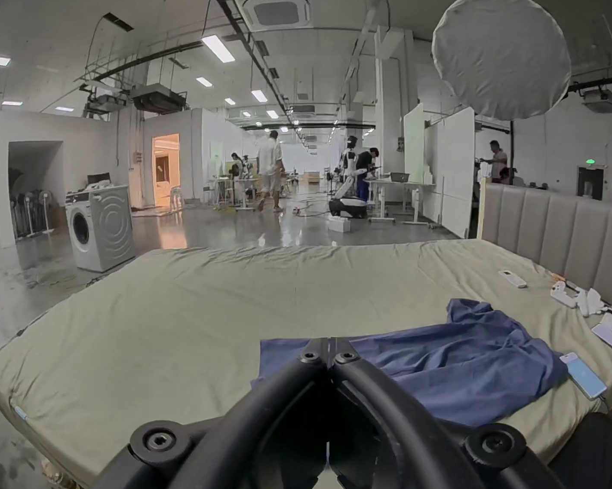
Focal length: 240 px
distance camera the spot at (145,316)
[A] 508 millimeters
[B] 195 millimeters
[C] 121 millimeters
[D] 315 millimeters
[A] 508 millimeters
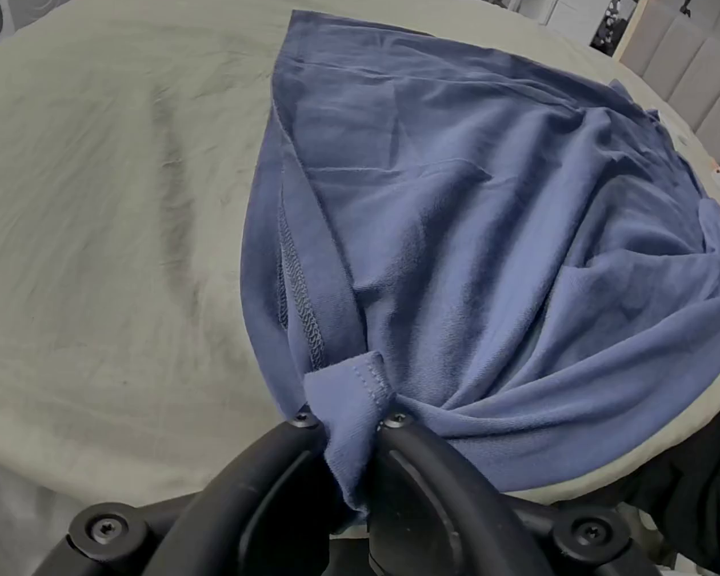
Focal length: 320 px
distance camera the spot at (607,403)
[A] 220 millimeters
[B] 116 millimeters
[B] 116 millimeters
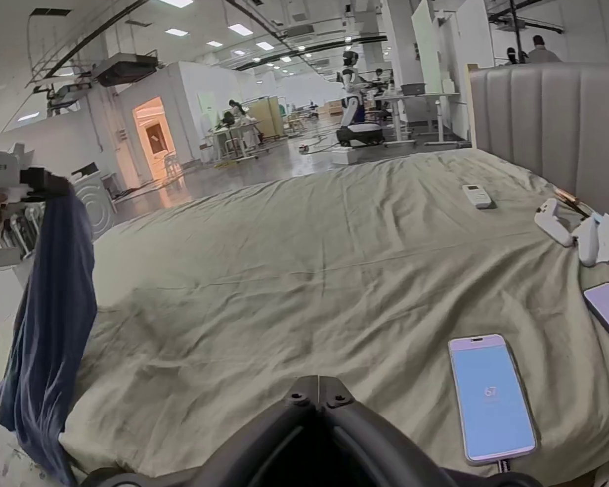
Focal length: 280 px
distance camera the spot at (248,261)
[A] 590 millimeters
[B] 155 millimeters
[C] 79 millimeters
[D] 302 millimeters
[A] 590 millimeters
